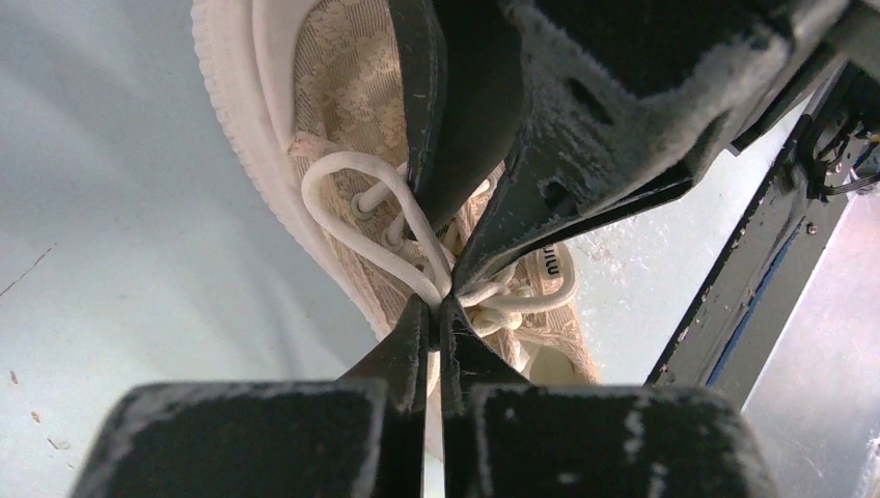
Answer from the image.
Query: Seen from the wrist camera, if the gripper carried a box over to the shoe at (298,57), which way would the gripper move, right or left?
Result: left
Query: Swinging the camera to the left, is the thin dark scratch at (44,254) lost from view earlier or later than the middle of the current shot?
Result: later
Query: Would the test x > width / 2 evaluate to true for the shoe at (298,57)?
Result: no
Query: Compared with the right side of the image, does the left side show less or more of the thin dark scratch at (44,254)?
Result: more
